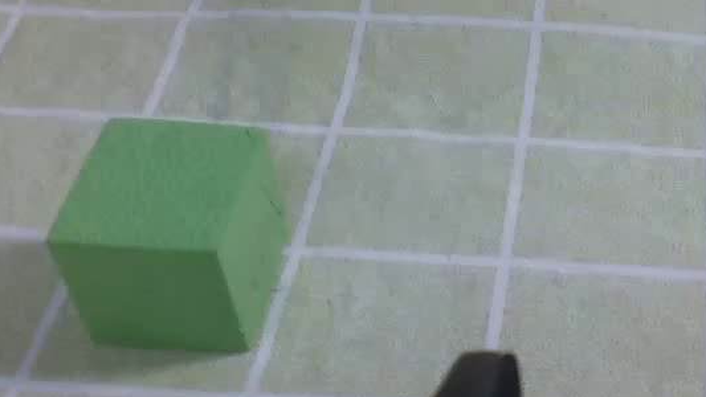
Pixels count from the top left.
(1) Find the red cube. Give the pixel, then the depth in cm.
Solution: No red cube in this image.
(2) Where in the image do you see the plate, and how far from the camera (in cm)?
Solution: Not in frame.
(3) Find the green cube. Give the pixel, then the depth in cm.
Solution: [168, 233], 24.5 cm
